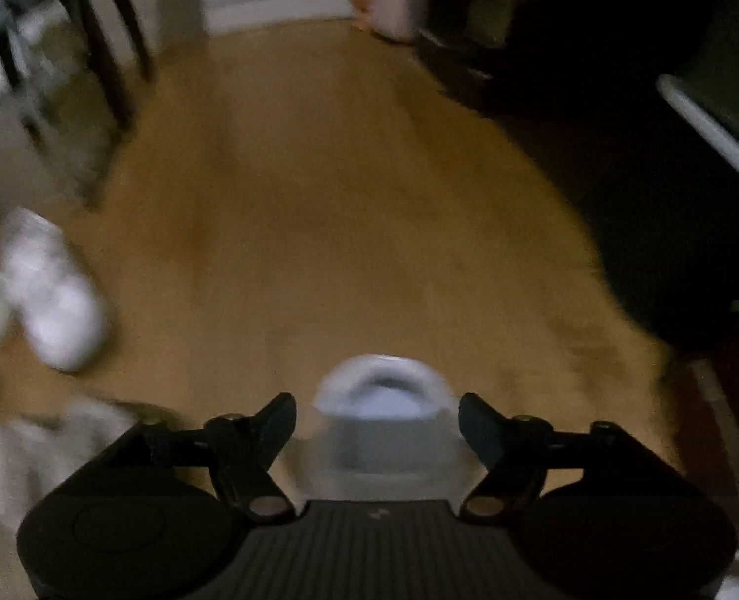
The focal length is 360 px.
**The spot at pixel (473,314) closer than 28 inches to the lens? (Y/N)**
Y

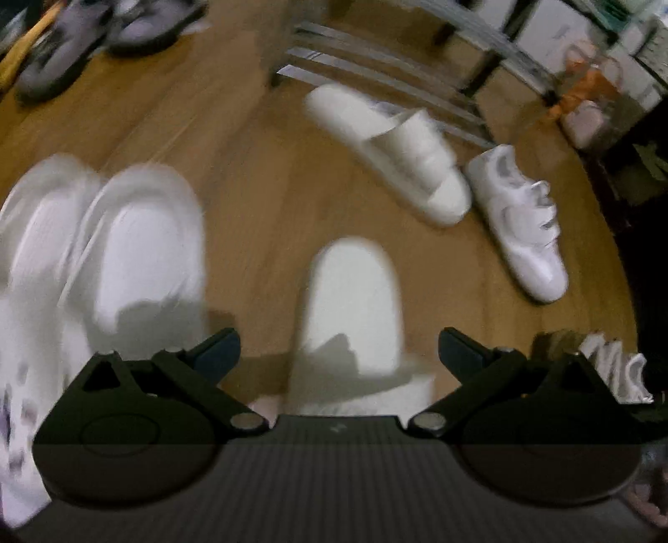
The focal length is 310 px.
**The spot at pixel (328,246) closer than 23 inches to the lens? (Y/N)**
Y

